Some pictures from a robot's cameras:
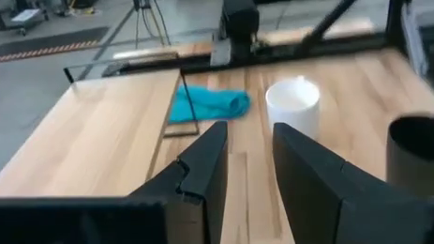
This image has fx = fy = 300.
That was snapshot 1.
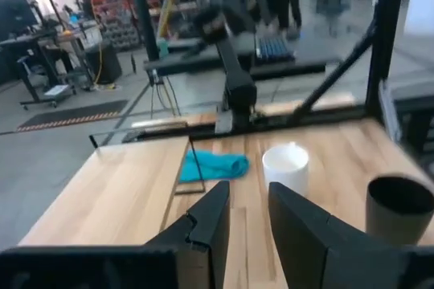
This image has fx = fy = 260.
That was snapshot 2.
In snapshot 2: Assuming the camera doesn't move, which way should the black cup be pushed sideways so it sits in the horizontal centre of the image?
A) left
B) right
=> A)
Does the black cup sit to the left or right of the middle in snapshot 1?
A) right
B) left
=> A)
